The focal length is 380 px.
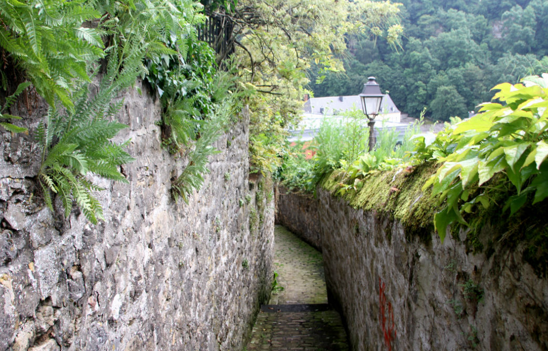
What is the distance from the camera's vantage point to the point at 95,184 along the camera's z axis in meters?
1.54

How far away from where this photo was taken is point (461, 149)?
1.70 metres

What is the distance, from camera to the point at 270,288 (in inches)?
313

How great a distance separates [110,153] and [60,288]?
0.49 m

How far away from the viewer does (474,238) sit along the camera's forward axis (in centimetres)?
152

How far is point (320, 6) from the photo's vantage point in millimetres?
6530

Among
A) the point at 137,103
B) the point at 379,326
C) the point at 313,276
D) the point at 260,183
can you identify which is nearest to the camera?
the point at 137,103

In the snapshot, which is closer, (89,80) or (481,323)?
(89,80)

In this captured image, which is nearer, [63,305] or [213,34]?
[63,305]

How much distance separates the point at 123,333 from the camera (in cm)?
180

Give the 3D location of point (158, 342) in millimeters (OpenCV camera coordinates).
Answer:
(-672, 974, 2239)

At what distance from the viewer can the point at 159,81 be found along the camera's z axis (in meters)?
2.34

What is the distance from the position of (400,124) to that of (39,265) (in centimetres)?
1321

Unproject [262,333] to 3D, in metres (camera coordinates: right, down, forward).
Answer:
(-0.18, 2.37, 5.76)

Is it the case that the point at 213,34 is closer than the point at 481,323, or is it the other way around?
the point at 481,323

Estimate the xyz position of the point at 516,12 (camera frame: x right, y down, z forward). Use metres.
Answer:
(11.11, -7.45, 16.95)

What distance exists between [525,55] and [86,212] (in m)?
19.7

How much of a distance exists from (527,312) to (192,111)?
2.10 m

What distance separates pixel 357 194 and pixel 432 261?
2.39 metres

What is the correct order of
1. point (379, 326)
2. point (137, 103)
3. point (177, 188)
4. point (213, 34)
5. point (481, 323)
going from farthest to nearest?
point (213, 34) → point (379, 326) → point (177, 188) → point (137, 103) → point (481, 323)

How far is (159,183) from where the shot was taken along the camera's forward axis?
2353 mm

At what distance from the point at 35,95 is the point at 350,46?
1189 centimetres

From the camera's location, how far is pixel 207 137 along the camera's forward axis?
2839 mm
